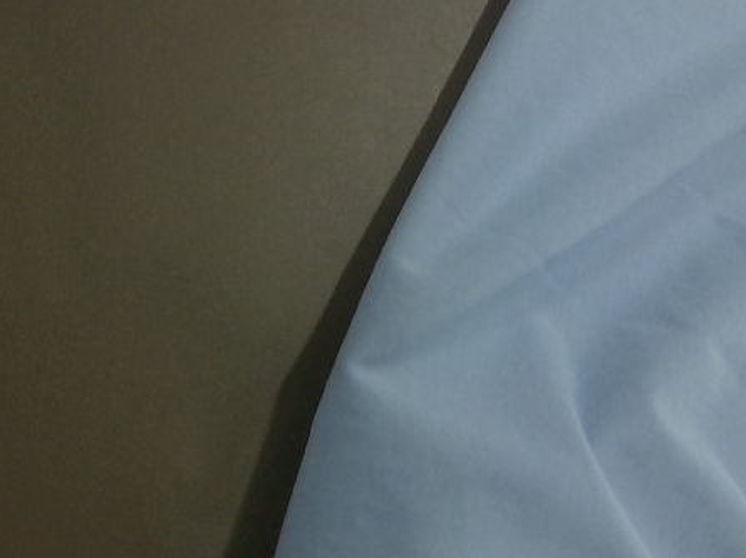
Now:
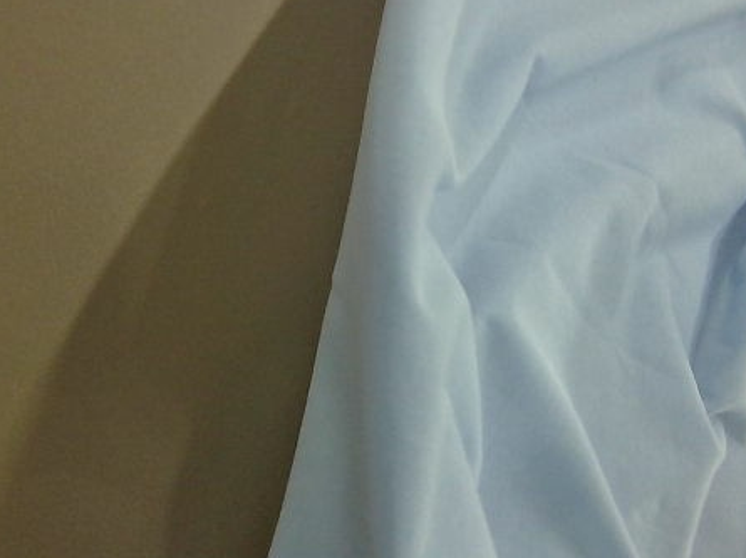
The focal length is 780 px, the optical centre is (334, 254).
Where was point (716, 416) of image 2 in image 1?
out of view
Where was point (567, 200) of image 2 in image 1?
[726, 268]
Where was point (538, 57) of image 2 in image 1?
[684, 119]
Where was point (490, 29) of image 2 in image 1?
[632, 95]
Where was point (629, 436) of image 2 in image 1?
out of view
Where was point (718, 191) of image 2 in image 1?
out of view
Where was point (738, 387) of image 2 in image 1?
out of view
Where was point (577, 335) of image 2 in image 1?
out of view
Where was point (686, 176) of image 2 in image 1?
out of view
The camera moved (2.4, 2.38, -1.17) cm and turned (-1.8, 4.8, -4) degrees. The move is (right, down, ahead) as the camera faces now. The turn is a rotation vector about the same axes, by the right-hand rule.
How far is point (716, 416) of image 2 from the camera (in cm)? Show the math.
In image 1: out of view, so can't triangulate
Estimated depth ≈ 31.5 cm
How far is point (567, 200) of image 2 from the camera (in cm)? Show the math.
In image 1: (726, 268)
Lens distortion: small
Corrected for the turn = (726, 268) rotated by (1.8, -4.8, 4) degrees = (646, 267)
Disparity in x = 646 − 567 = 79 px
Pixels from centre = 646 − 334 = 312 px
Depth = (focal length × move right − pixels from centre × move ahead) ÷ disparity = (780 × 2.4 − 312 × (-1.17)) ÷ 79 = (1872 − (-365.04)) ÷ 79 = 2237.04 ÷ 79 = 28.3 cm
